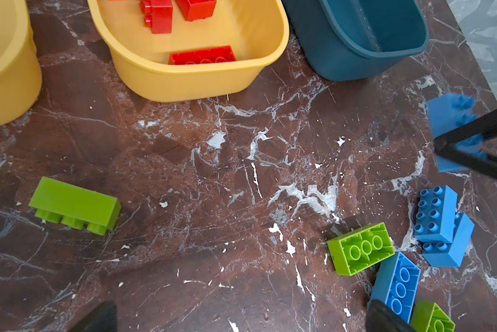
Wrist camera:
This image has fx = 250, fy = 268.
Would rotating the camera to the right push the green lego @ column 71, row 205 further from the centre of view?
Yes.
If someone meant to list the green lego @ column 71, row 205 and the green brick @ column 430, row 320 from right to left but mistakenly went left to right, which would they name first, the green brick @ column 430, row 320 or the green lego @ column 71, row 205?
The green lego.
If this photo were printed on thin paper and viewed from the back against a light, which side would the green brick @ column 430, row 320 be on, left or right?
Left.
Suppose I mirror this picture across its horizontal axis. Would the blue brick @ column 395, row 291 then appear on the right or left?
Right.
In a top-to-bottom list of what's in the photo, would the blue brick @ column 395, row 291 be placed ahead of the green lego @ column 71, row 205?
No.
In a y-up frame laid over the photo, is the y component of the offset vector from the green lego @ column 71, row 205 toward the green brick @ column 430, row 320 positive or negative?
Negative.
